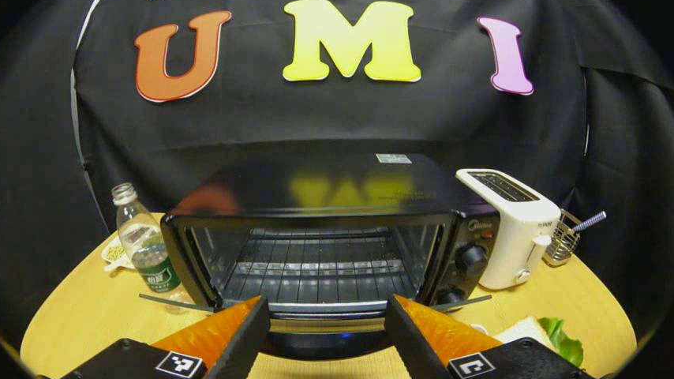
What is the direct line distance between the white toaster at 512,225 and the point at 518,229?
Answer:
10 millimetres
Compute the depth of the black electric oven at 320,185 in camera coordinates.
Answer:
255 millimetres
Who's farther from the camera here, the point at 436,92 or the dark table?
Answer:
I'd need a view that shows the dark table, and this one doesn't.
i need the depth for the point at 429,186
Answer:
253 millimetres
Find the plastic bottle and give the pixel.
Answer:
144,248
